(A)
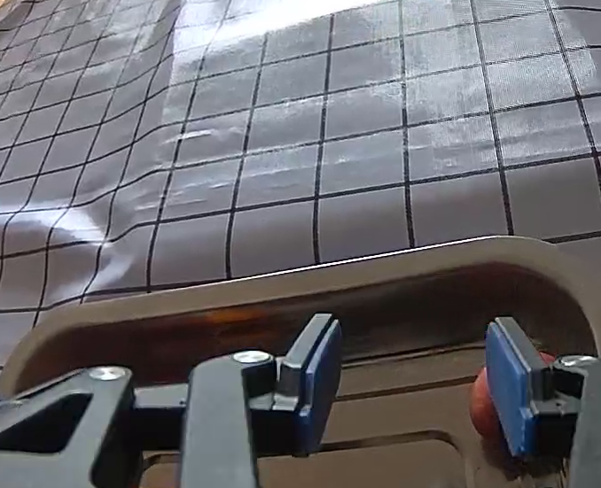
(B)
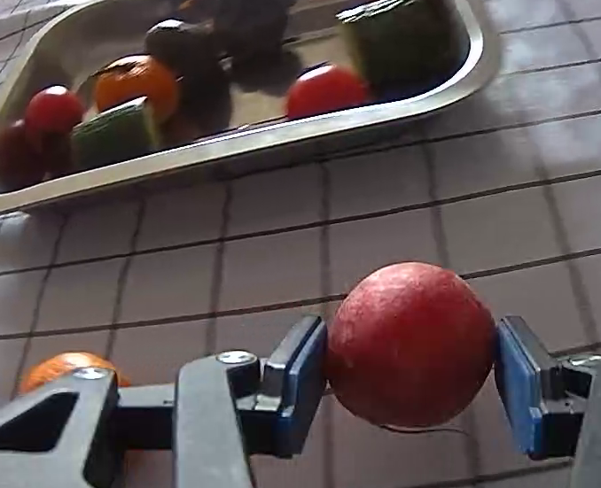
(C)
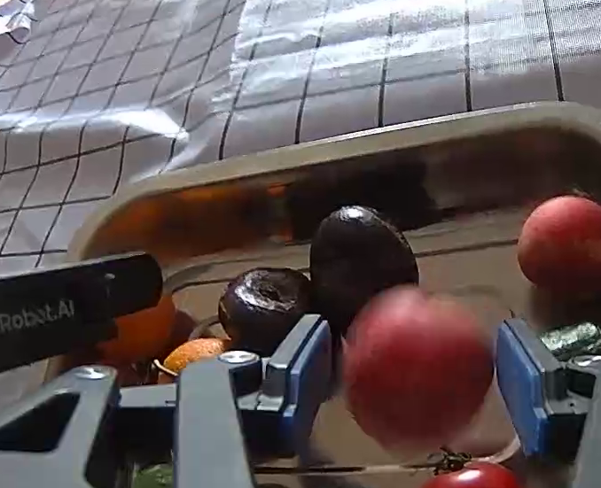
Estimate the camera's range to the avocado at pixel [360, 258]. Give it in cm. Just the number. 23.4
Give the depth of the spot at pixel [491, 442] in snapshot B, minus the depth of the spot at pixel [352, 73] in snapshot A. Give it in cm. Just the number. -16.4
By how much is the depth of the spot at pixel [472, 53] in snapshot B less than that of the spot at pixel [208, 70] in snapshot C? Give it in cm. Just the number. 14.2
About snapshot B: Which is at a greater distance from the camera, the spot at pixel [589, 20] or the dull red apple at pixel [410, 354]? spot at pixel [589, 20]
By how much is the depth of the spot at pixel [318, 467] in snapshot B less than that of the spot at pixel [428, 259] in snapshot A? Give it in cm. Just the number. 5.0
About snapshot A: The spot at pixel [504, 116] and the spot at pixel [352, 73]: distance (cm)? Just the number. 9.0
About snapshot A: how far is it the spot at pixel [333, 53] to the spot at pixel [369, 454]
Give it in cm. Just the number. 21.5
